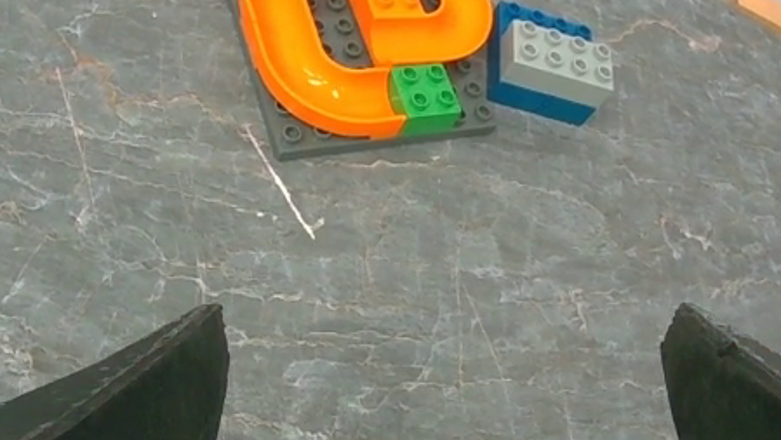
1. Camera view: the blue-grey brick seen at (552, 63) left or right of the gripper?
Right
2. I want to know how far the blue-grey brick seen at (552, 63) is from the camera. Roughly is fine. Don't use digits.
Forty-two centimetres
